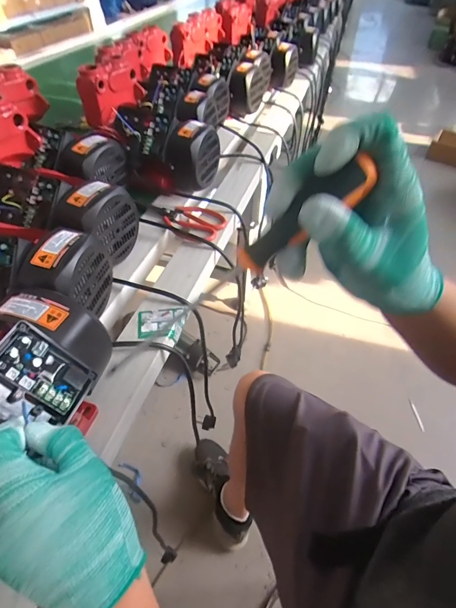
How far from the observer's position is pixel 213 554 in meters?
0.925

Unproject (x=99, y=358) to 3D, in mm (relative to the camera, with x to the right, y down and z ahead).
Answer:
(-138, 59, 382)

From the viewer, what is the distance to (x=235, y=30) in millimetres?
1173

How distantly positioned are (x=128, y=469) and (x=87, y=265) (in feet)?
2.709

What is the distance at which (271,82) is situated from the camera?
110.3 centimetres

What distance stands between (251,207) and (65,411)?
37.11 inches

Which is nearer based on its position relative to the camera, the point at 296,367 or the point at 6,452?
the point at 6,452

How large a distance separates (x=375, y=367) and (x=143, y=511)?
0.853 m

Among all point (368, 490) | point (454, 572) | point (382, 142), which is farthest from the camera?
point (368, 490)

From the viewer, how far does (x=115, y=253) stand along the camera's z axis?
55.0 cm

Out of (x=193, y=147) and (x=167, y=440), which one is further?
(x=167, y=440)

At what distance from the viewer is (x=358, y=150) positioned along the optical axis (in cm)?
21.6

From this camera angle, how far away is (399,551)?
34.8 cm

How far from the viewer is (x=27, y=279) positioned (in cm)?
39.8

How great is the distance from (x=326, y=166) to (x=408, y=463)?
1.486ft

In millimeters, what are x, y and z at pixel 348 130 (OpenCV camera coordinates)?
(70, -101, 208)

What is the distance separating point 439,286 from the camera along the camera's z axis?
10.91 inches

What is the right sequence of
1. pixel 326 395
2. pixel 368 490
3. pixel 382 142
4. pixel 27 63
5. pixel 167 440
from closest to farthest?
pixel 382 142
pixel 368 490
pixel 167 440
pixel 326 395
pixel 27 63

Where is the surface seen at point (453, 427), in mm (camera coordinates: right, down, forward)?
(703, 384, 1111)

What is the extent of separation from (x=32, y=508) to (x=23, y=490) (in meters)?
0.012

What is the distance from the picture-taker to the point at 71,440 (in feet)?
0.856

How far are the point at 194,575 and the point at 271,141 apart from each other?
1154 millimetres

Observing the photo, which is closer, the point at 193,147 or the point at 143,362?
the point at 143,362
